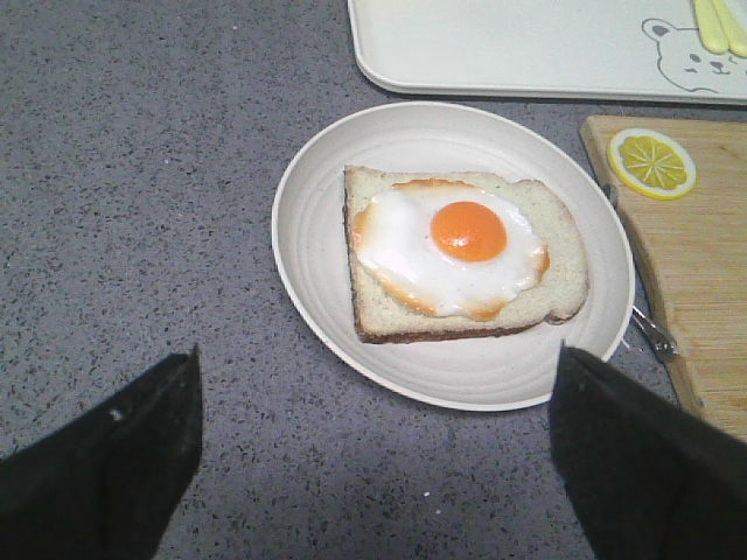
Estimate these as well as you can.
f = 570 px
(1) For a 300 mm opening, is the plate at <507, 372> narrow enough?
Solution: Yes
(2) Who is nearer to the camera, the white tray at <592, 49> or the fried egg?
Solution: The fried egg
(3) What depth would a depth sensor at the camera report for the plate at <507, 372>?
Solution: About 293 mm
